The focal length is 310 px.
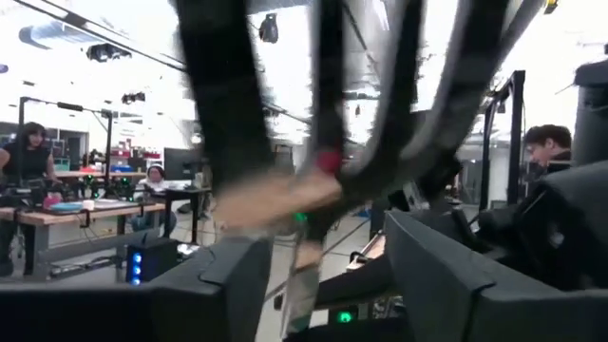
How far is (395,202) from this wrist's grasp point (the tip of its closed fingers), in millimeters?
103

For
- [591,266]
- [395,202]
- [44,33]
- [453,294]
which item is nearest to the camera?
[453,294]

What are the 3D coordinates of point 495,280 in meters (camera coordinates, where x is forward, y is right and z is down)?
(0.060, 0.037, 0.021)

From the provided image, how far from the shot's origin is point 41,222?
97.66 inches

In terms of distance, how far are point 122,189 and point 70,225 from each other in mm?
828

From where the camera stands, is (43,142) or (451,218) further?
(43,142)

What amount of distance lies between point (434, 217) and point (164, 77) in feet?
15.568

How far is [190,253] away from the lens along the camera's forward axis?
3976mm

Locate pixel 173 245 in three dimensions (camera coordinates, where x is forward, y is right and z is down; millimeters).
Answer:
(3471, -1504, 815)

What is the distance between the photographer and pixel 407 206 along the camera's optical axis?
0.183 m

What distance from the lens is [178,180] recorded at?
4.046 m

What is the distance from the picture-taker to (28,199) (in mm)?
2793

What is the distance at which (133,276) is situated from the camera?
3.128 m

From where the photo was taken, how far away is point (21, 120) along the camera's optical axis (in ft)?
9.469

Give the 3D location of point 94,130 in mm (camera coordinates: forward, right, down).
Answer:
(3795, -2636, -537)

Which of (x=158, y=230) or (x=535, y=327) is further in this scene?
(x=158, y=230)

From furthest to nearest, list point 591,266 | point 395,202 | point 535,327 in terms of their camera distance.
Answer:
point 395,202 > point 591,266 > point 535,327

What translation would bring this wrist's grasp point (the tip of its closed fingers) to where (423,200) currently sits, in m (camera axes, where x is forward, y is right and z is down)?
(0.065, 0.056, -0.004)

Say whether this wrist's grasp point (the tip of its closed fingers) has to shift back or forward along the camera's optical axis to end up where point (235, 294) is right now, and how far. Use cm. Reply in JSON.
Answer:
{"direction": "back", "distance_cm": 3.9}

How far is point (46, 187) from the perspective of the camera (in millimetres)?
2866

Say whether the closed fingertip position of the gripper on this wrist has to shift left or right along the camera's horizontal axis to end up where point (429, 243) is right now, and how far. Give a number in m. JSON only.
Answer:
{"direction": "right", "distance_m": 0.022}

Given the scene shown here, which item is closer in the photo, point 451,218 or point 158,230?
point 451,218

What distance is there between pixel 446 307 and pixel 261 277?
5.1cm

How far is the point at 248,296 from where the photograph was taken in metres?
0.081

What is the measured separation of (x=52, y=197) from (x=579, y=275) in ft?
12.295

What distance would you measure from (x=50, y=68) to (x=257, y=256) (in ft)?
16.056

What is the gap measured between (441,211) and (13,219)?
3.526m
